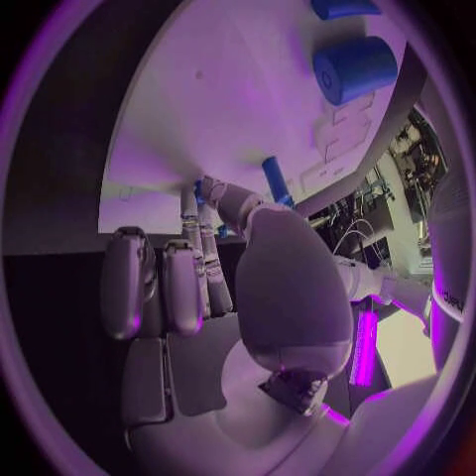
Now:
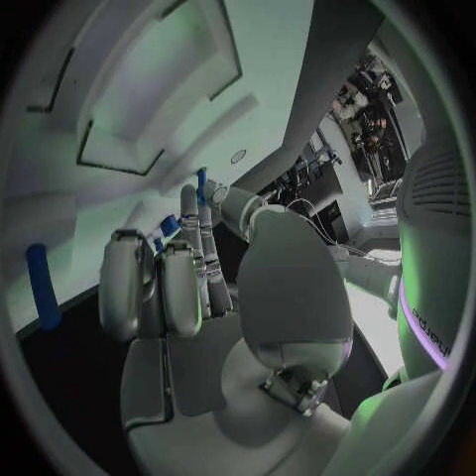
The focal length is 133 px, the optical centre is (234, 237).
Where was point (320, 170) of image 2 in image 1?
[374, 202]
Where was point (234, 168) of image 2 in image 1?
[330, 179]
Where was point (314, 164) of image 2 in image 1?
[369, 196]
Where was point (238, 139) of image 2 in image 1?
[342, 161]
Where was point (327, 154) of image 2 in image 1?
[381, 187]
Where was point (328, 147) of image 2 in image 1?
[382, 181]
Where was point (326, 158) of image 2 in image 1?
[380, 191]
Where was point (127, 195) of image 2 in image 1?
[294, 169]
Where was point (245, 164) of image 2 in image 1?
[334, 178]
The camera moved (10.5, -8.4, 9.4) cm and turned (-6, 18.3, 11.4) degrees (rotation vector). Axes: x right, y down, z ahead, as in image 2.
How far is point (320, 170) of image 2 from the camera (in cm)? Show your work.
Match in image 1: (374, 202)
Lens distortion: too large to triangulate
Depth ~ 118.0 cm
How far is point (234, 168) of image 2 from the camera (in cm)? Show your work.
Match in image 1: (330, 179)
Lens distortion: too large to triangulate
Depth ~ 19.2 cm
